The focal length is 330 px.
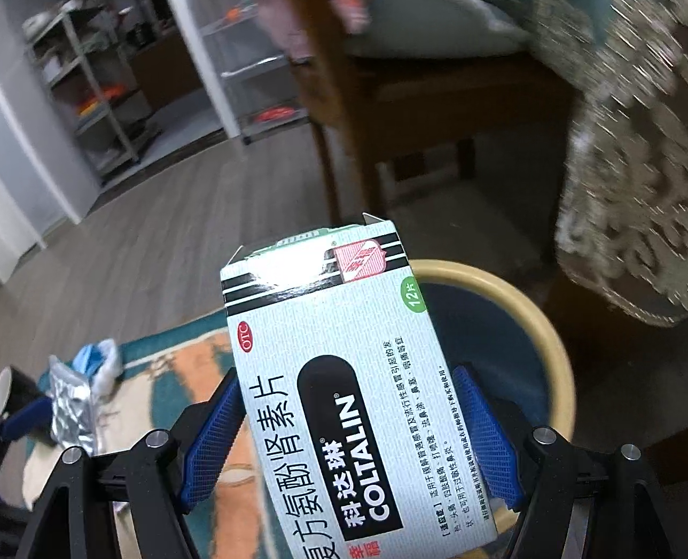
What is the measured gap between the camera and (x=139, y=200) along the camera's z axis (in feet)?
4.308

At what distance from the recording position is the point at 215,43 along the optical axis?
106.9 cm

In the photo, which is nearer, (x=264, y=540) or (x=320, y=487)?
(x=320, y=487)

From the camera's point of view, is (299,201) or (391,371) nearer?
(391,371)

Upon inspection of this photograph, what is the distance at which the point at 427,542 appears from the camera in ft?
0.258

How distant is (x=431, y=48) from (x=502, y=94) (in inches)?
3.72

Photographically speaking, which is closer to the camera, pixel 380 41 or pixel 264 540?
pixel 264 540

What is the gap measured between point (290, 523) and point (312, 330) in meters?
0.067

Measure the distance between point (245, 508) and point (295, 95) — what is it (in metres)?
1.524

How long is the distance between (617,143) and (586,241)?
0.092 meters

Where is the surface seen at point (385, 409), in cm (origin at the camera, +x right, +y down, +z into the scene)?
(1.3, 4.1, 9.8)

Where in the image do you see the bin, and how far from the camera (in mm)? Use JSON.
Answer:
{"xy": [539, 330], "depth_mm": 236}

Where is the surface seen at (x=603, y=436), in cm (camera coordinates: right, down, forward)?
(40.1, 24.1, 34.6)

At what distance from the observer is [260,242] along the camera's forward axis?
837 millimetres

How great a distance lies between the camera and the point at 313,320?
11.2cm

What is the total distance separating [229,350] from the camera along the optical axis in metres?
0.333

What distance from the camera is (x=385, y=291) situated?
114 mm

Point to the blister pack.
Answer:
(69, 410)

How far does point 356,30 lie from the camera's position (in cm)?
19.9
